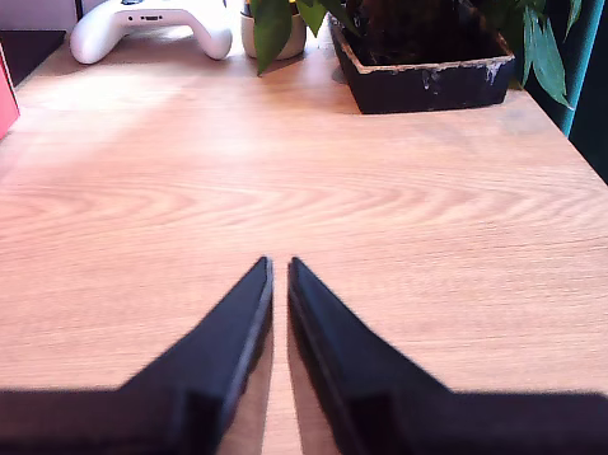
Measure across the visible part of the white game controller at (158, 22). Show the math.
Actual size: about 14.6 cm
Endpoints: (76, 25), (227, 21)
Size in the image = sqrt((227 - 76)^2 + (25 - 21)^2) = 151 px
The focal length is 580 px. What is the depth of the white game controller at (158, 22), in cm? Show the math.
Depth = focal length * actual size / size in the image = 580 * 14.6 / 151 = 56.1 cm
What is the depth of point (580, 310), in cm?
28.5
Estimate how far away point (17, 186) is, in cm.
39.7
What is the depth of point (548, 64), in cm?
49.1
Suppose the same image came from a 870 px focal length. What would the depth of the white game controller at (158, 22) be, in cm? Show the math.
Depth = focal length * actual size / size in the image = 870 * 14.6 / 151 = 84.1 cm
